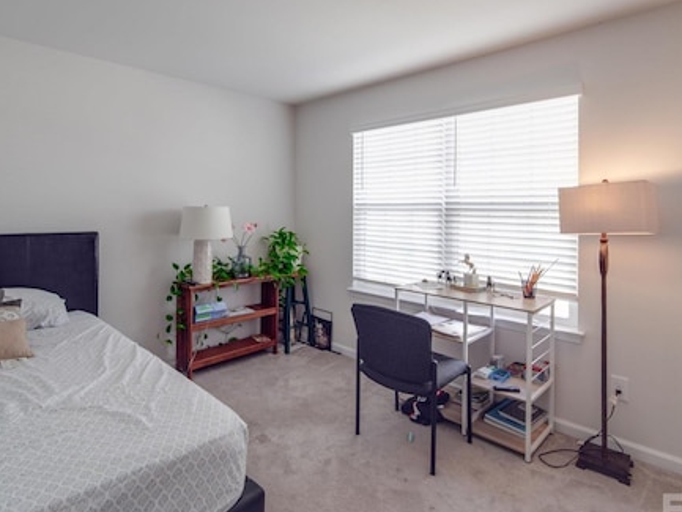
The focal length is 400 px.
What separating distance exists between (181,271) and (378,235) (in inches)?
69.8

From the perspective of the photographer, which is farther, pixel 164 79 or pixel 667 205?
pixel 164 79

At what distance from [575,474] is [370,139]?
2.77m

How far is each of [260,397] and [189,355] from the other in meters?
0.72

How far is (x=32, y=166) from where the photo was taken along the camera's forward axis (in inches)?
104

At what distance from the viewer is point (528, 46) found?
2.62 m

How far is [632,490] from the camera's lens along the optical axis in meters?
2.26

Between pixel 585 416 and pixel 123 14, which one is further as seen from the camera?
pixel 585 416

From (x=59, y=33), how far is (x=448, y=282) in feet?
10.4

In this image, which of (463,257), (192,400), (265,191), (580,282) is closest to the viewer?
(192,400)

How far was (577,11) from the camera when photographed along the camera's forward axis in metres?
2.19

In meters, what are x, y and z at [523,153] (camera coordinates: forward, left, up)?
(2.75, -1.24, 0.72)

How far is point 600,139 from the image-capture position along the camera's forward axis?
2418 mm

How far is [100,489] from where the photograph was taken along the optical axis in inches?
45.9

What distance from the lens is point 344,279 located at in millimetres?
3987

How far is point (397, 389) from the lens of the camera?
2.35 meters

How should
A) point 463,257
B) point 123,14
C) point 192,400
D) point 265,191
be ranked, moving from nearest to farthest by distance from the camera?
point 192,400 < point 123,14 < point 463,257 < point 265,191

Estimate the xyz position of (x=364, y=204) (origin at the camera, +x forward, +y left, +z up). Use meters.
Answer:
(3.77, -0.21, 0.52)

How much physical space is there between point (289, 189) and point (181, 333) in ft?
5.91

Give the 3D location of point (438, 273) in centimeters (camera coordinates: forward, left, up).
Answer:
(326, -76, -11)

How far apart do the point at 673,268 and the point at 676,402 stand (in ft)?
2.35

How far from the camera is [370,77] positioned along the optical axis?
10.9ft
